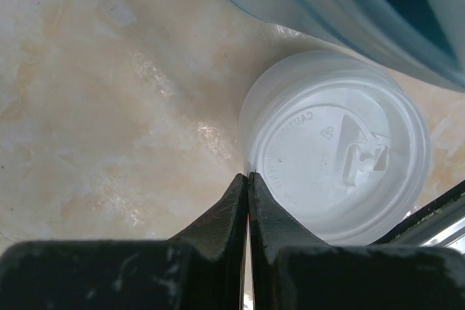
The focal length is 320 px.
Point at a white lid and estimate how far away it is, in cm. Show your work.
Location: (335, 155)
Endpoints: (263, 73), (409, 210)
Size in pixels = √((409 - 263)² + (210 - 73)²) = 200 px
Physical size ≈ 11.4 cm
Depth = focal length · physical size / size in pixels = 320 · 11.4 / 200 = 18.2 cm
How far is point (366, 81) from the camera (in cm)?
16.2
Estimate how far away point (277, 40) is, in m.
0.187
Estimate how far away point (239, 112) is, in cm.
20.1
